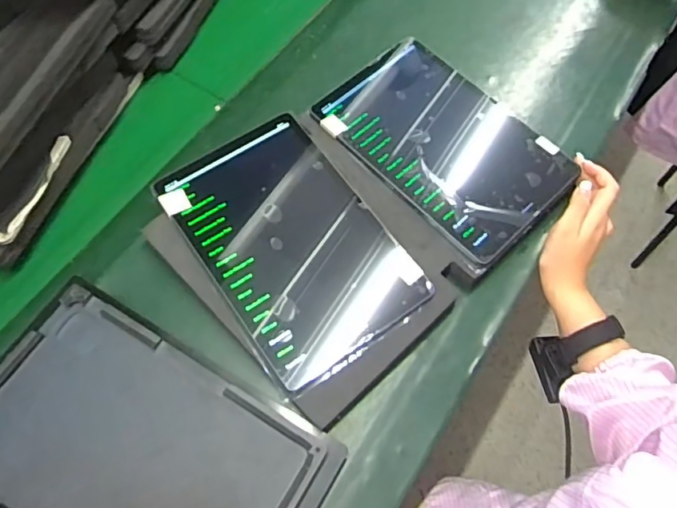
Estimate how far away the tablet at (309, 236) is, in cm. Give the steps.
Edges: (206, 155), (357, 357)
Actual size ≈ 24.1 cm
Size in the image = √((357 − 206)² + (357 − 155)²) = 252 px
Focal length ≈ 550 px
Depth = focal length × actual size ÷ size in the image = 550 × 24.1 ÷ 252 = 52.6 cm
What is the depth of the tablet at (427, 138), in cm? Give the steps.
Edges: (362, 69), (535, 222)
Actual size ≈ 24.9 cm
Size in the image = √((535 − 362)² + (222 − 69)²) = 231 px
Depth = focal length × actual size ÷ size in the image = 550 × 24.9 ÷ 231 = 59.3 cm
